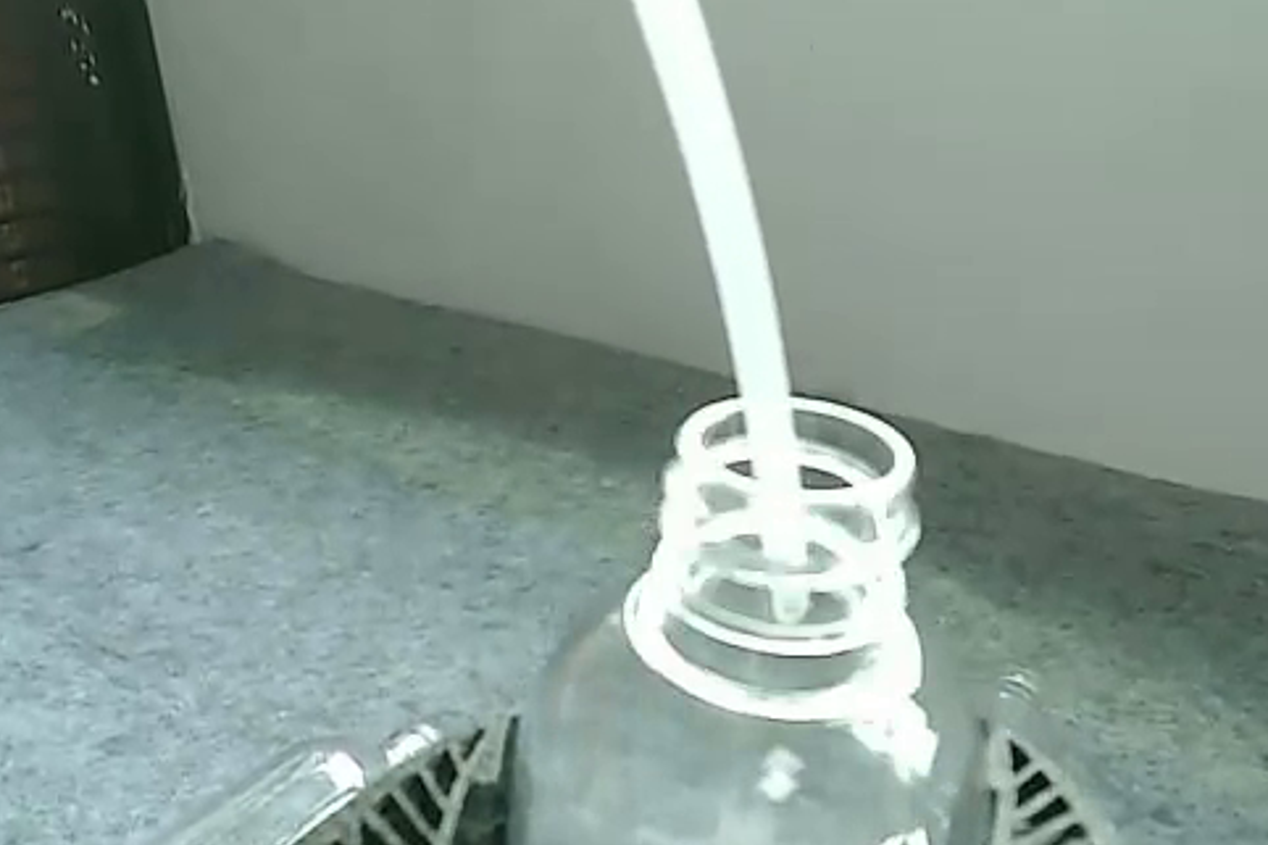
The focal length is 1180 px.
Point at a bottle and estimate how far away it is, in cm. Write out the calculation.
Position in the image: (748, 767)
Edge pixels: (514, 775), (982, 775)
Span in pixels = 982 - 514 = 468 px
Real span ≈ 4.6 cm
Depth = focal length × real span / span in pixels = 1180 × 4.6 / 468 = 11.6 cm
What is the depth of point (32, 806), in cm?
31.1
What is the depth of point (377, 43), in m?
0.59
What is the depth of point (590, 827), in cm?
11.4
